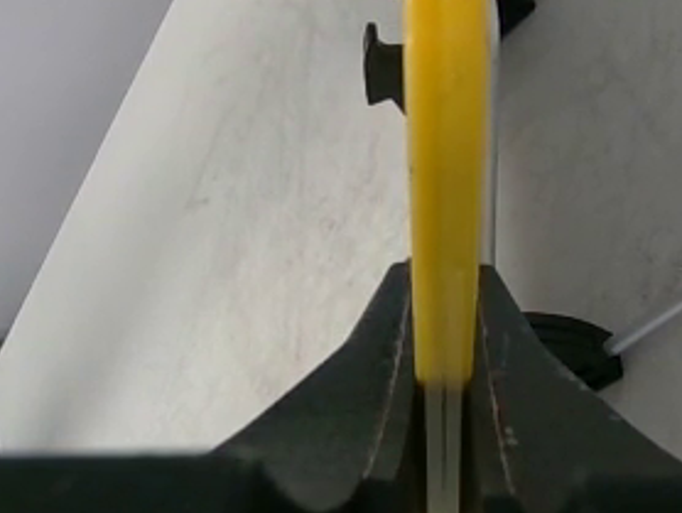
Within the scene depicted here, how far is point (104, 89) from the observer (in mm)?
808

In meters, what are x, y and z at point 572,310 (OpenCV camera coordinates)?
(0.065, 0.015, 0.263)

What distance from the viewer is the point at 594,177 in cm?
27.2

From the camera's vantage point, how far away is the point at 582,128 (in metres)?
0.28

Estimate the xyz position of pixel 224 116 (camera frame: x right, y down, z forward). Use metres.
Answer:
(-0.066, -0.082, 0.560)

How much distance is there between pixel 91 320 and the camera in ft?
2.09

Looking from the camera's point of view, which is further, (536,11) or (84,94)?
(84,94)

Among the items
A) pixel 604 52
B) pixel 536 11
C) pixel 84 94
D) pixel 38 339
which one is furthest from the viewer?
pixel 84 94

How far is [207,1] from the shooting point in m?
0.67

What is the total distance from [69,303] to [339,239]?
0.35 meters

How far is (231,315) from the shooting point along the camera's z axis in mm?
458

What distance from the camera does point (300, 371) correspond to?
0.39 meters

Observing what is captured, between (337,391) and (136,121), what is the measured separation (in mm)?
654

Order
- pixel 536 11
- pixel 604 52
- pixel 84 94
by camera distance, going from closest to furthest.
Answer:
pixel 604 52, pixel 536 11, pixel 84 94

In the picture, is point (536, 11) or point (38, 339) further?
point (38, 339)

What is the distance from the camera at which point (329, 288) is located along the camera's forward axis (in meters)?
0.39

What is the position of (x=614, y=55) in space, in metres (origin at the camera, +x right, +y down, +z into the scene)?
(0.084, -0.062, 0.283)

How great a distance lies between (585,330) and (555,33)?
11.4cm

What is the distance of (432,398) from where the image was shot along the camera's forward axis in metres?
0.10

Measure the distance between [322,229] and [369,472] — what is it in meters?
0.34

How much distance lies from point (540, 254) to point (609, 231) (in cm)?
2.7

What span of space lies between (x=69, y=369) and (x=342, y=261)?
314mm
